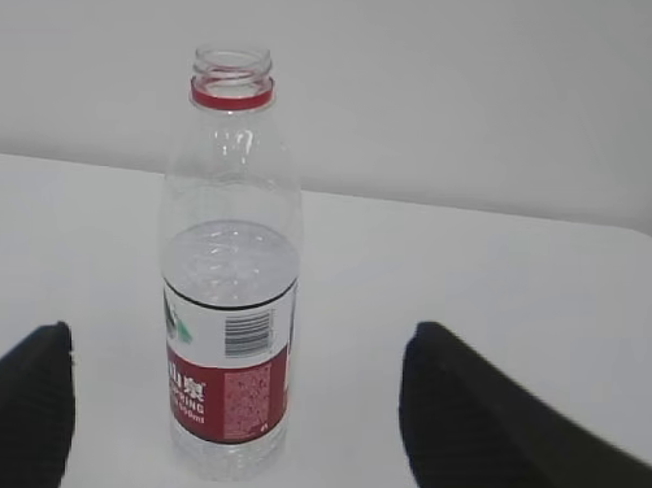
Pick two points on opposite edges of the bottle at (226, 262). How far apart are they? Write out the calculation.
Physical size ≈ 6.0 cm
Opposite edges: (161, 262), (299, 262)
Size in the image = 299 - 161 = 138 px
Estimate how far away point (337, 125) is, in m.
0.557
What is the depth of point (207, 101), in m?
0.232
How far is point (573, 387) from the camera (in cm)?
39.2
